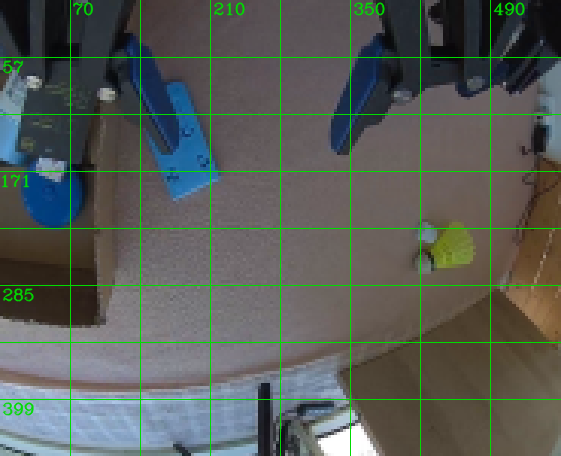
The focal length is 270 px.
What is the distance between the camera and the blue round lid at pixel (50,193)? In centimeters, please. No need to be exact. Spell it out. eleven centimetres
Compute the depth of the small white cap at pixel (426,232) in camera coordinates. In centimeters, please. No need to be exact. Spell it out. twenty-seven centimetres
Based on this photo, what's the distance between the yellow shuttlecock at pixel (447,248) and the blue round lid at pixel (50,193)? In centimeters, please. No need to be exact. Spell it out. thirty-seven centimetres
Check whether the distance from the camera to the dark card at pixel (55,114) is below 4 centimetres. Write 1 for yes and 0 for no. 0
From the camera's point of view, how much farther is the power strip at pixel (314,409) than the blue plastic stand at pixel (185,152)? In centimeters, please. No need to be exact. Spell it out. sixteen centimetres
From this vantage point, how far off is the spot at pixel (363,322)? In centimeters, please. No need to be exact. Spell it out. twenty-eight centimetres
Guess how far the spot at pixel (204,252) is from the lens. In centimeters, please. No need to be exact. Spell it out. eighteen centimetres
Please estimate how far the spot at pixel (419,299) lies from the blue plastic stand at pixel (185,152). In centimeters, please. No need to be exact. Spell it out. thirty-three centimetres
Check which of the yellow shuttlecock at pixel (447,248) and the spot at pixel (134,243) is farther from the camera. the yellow shuttlecock at pixel (447,248)
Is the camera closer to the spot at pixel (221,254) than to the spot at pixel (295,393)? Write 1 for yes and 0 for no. 1
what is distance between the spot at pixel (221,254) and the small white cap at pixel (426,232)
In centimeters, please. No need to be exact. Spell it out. twenty-two centimetres
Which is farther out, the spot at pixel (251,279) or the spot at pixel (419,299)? the spot at pixel (419,299)
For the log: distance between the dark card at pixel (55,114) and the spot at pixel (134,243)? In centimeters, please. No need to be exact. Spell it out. ten centimetres
